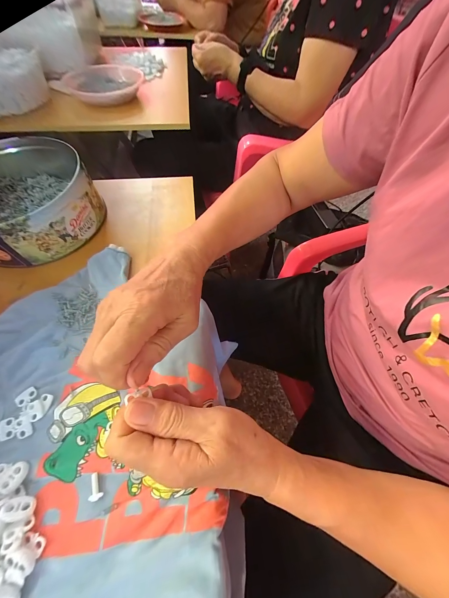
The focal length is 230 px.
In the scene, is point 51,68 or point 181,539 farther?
point 51,68

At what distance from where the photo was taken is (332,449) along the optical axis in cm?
33.0

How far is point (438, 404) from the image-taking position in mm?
190

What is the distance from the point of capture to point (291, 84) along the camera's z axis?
557mm

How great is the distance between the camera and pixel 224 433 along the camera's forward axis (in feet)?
0.513

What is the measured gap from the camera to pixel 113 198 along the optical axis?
0.394 metres

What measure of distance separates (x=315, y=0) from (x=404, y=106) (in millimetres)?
524

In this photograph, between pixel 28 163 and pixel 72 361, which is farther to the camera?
pixel 28 163

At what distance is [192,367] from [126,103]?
0.689m

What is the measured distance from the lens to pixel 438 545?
169 mm

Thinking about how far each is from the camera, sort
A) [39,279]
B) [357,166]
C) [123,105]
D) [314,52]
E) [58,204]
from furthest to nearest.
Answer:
[123,105] > [314,52] > [39,279] > [58,204] > [357,166]

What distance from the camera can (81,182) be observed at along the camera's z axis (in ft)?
1.032

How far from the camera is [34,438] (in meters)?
0.215

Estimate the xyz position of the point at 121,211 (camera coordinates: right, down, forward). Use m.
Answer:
(-0.171, -0.145, 0.386)

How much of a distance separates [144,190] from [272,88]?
440 mm

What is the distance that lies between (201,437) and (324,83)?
739 mm

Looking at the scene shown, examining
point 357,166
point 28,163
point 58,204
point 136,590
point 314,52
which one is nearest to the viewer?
point 136,590

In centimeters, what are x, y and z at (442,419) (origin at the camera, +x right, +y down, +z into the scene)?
(17.7, 9.8, 18.9)

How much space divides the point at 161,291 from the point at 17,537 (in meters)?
0.215

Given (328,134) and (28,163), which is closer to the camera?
(328,134)

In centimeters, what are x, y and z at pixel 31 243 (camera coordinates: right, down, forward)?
(-24.1, -6.9, 29.1)

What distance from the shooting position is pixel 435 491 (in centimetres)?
20.8

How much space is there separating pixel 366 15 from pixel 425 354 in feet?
2.169
